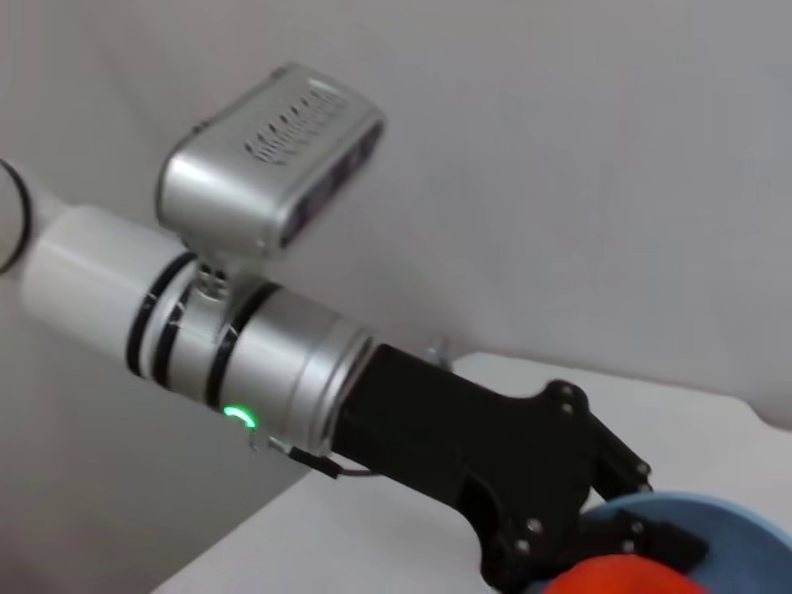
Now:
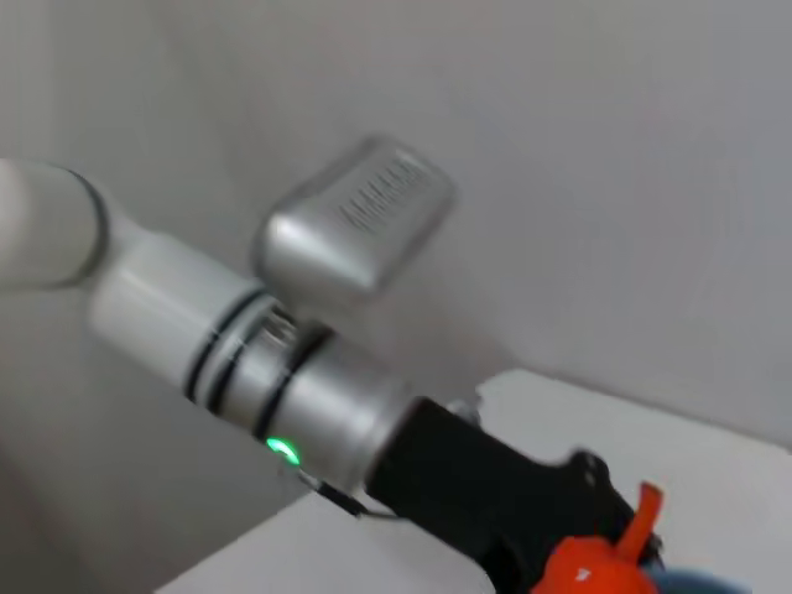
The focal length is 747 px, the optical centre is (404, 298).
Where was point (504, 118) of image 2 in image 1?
[431, 95]
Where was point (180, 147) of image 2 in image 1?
[107, 158]
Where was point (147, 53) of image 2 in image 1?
[65, 65]
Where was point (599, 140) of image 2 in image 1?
[525, 108]
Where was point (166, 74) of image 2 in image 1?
[86, 85]
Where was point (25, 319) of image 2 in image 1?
out of view
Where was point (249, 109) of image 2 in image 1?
[176, 114]
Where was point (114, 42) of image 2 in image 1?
[29, 56]
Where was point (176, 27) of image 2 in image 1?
[92, 36]
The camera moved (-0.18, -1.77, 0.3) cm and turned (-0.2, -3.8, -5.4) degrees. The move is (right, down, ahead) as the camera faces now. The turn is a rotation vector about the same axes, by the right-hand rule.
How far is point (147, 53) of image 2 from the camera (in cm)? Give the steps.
Same point in image 1: (65, 65)
Lens distortion: small
Corrected for the turn = (65, 65) rotated by (0.2, 3.8, 5.4) degrees = (145, 40)
Shift in y = 40 - 53 = -13 px
Pixels from centre = 40 - 298 = -258 px
Depth = (focal length × move down - pixels from centre × move ahead) / shift = (747 × (-1.77) - (-258) × 0.3) / (-13) = (-1322.19 - (-77.4)) / (-13) = -1244.79 / (-13) = 95.8 cm
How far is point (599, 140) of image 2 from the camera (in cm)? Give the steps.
Same point in image 1: (525, 108)
Lens distortion: small
Corrected for the turn = (525, 108) rotated by (0.2, 3.8, 5.4) degrees = (594, 117)
Shift in y = 117 - 140 = -23 px
Pixels from centre = 117 - 298 = -181 px
Depth = (focal length × move down - pixels from centre × move ahead) / shift = (747 × (-1.77) - (-181) × 0.3) / (-23) = (-1322.19 - (-54.3)) / (-23) = -1267.89 / (-23) = 55.1 cm
